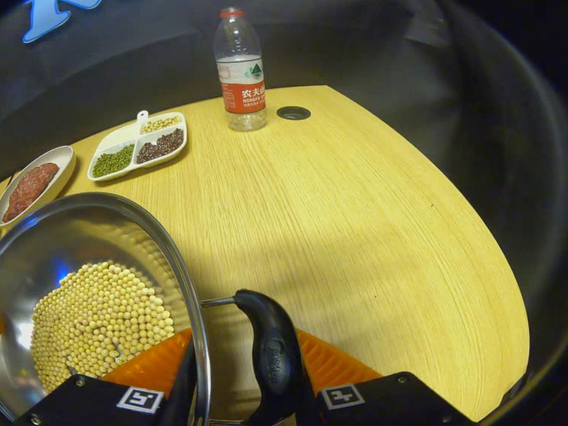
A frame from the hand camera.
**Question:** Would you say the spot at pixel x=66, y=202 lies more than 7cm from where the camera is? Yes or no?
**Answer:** Yes.

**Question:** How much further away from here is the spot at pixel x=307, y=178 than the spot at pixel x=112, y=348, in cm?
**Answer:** 13.9cm.

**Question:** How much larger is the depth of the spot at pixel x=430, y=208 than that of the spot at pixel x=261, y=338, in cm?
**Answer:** 13.5cm.

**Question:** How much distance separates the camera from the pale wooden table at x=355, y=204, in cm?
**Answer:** 23.8cm.

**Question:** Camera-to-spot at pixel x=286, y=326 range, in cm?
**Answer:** 10.9cm.

